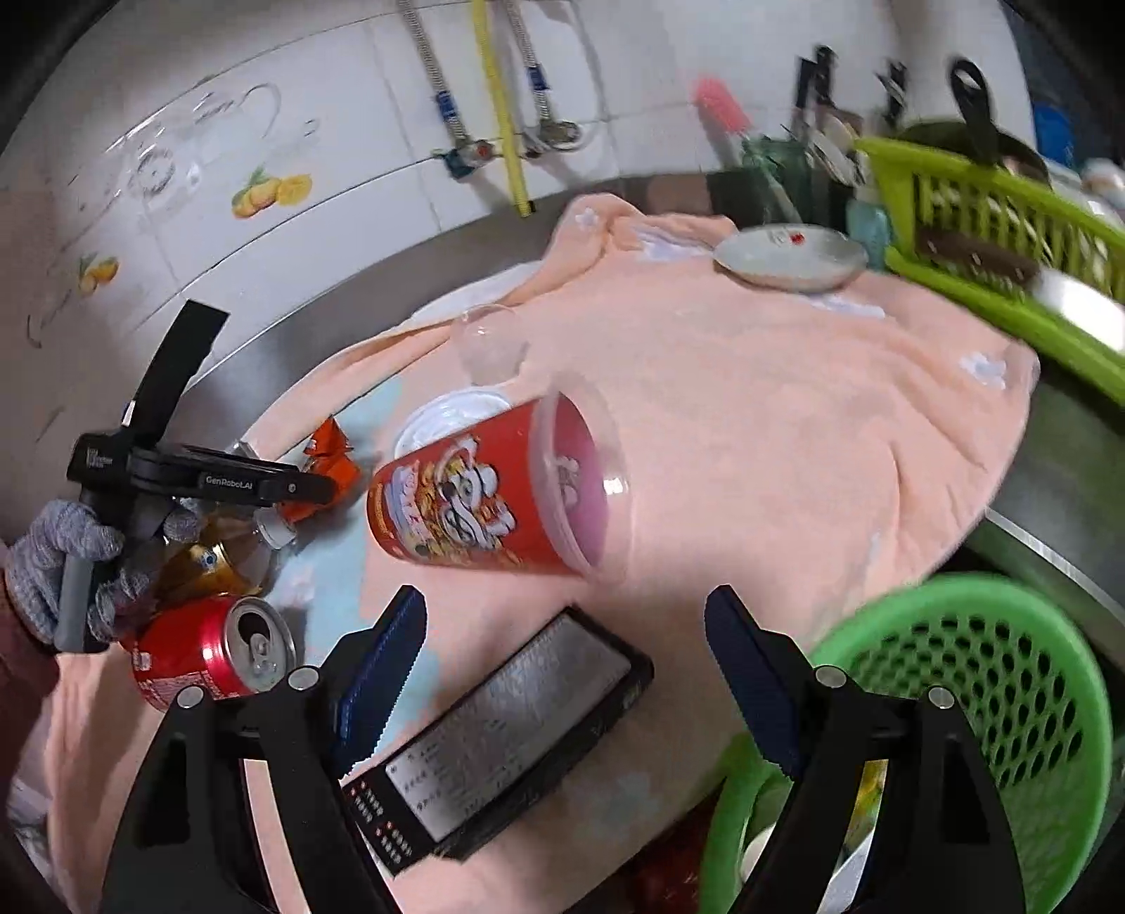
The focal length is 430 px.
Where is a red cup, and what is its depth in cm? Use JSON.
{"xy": [529, 490], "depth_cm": 15.2}
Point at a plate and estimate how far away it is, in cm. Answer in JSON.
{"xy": [794, 258], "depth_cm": 40.7}
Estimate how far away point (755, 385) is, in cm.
26.8
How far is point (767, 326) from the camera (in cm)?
32.2
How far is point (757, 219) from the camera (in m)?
0.491
